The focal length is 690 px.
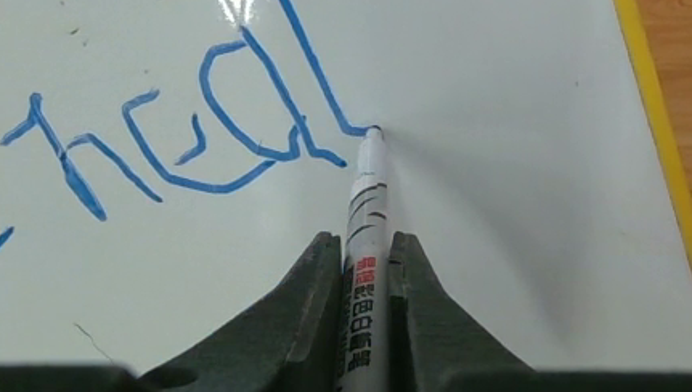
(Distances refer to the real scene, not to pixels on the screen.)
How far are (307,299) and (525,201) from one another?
0.100 metres

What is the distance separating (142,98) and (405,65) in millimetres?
70

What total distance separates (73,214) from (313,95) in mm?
80

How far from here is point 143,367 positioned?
22.9cm

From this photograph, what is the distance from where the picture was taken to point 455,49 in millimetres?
170

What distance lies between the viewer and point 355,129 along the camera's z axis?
0.183m

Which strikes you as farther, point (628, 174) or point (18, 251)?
point (18, 251)

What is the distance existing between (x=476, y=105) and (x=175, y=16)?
7.9 cm

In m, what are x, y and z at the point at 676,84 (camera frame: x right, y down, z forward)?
(0.165, -0.056, 0.330)

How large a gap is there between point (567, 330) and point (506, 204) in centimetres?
5.0

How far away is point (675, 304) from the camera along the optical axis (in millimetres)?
204

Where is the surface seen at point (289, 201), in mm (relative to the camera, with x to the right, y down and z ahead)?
(-15, 1, 195)

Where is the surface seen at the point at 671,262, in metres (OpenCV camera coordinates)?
(0.096, 0.019, 0.196)

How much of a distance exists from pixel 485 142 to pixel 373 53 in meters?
0.038

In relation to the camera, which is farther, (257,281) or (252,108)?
(257,281)

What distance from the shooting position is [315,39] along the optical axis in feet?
0.564

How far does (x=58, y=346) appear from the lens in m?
0.228

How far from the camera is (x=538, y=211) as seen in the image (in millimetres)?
191

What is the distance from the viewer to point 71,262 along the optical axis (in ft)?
0.695

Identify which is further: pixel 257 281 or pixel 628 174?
pixel 257 281

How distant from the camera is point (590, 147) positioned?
18.0cm
